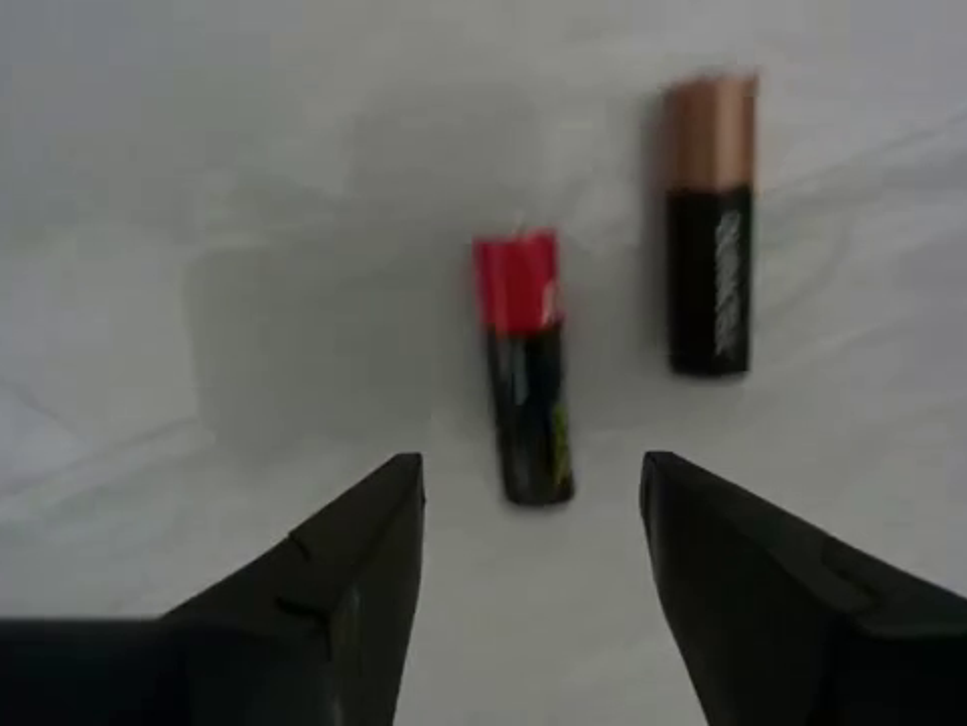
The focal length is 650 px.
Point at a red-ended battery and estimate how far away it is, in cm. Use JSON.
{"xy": [514, 259], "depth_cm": 11.4}
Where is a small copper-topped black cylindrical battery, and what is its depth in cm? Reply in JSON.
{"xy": [708, 148], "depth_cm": 11.1}
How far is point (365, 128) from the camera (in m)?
0.110
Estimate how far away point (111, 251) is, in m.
0.112
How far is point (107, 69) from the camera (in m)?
0.104
